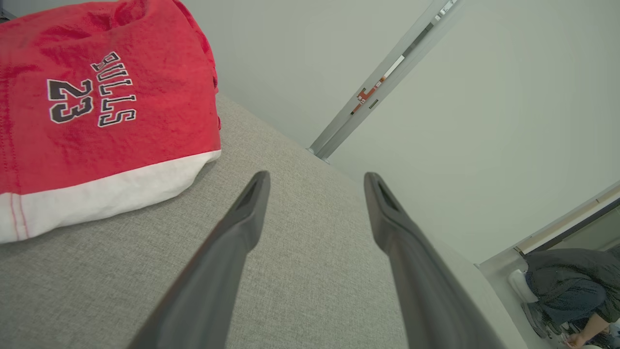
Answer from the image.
From the viewpoint of this photo, the point at (286, 91) is 703 millimetres away.
The garment seen at (97, 106) is farther from the camera than the point at (404, 298) by 109 millimetres.
The distance between the lens and the point at (379, 330) is 263 millimetres.
The point at (289, 329) appears at a camera distance of 206 millimetres.
